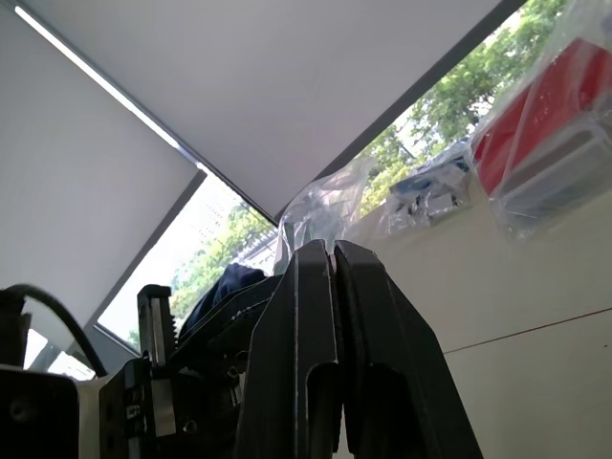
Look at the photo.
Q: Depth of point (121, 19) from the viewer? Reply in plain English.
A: 843 mm from the camera.
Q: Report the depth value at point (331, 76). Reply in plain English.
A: Looks like 768 mm.
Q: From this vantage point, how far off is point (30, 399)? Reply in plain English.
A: It's roughly 122 mm from the lens.
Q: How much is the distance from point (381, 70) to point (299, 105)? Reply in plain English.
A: 185 mm or so.
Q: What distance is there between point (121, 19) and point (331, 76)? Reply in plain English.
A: Just about 498 mm.
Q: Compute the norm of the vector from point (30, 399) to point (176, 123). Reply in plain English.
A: The distance is about 898 mm.
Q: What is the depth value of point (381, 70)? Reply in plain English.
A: Maybe 735 mm.
